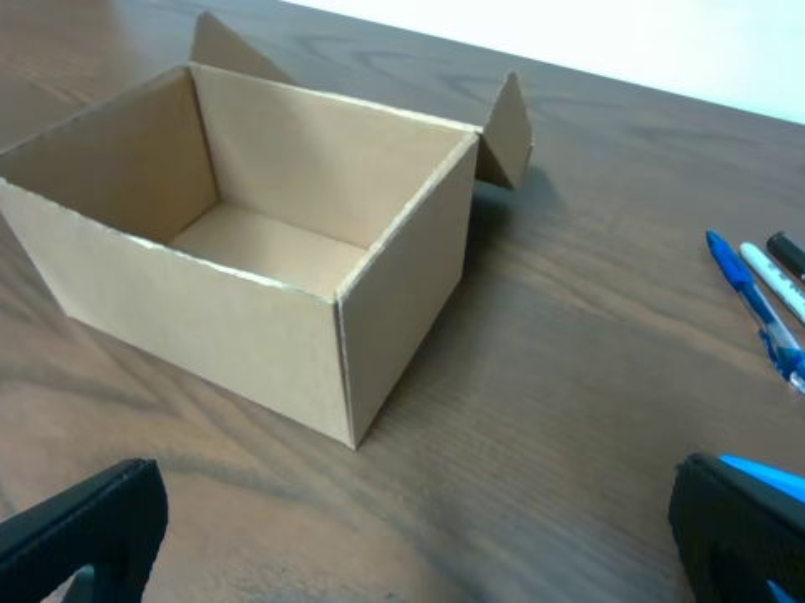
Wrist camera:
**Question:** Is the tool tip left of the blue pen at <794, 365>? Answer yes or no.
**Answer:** Yes.

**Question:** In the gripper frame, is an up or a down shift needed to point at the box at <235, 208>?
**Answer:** Down.

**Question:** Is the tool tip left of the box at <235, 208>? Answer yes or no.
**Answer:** No.

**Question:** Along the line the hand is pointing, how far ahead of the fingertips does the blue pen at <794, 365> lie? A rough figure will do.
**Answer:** 0.18 m.

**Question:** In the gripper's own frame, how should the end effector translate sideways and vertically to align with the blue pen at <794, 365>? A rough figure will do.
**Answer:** Right by 0.20 m, down by 0.08 m.

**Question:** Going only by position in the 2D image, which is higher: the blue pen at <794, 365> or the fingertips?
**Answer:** The blue pen at <794, 365>.

